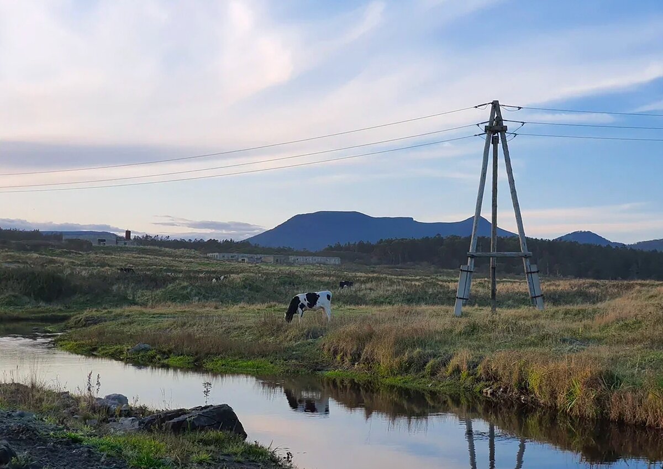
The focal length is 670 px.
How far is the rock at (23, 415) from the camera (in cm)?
983.6
